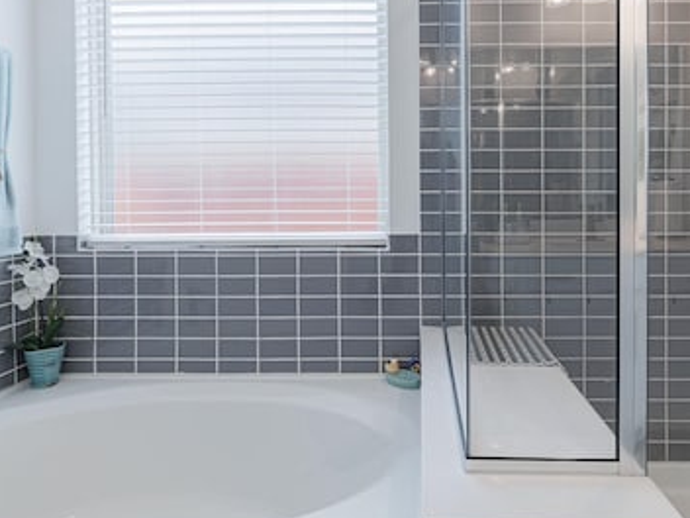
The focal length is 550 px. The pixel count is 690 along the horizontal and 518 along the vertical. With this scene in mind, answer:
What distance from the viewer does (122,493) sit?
196cm

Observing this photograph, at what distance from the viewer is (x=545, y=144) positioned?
1.08 m

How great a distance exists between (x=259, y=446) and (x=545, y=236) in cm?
124

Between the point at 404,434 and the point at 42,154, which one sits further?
the point at 42,154

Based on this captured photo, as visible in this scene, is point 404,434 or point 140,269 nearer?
point 404,434

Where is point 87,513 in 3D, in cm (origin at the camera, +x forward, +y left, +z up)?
(193, 77, -77)

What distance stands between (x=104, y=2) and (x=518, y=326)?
185 cm

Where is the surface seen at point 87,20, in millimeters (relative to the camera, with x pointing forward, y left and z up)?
(2062, 912, 868)

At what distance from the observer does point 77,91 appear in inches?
81.8

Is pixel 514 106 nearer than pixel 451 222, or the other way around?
pixel 514 106

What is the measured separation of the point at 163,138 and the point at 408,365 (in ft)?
3.94

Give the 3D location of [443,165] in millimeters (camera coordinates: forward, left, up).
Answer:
(1681, -316, 295)

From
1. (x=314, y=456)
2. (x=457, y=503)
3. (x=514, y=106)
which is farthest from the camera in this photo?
(x=314, y=456)

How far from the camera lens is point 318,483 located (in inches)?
71.6

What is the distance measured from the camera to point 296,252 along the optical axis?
79.1 inches

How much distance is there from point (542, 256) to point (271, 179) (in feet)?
3.88

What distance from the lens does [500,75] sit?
1.11m

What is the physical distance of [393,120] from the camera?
1924 millimetres

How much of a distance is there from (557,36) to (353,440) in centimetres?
129

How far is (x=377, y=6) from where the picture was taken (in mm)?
1894

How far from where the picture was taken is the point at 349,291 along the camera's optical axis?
1996mm

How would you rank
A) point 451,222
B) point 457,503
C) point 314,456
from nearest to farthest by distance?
point 457,503, point 451,222, point 314,456

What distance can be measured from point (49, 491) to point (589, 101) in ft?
6.27
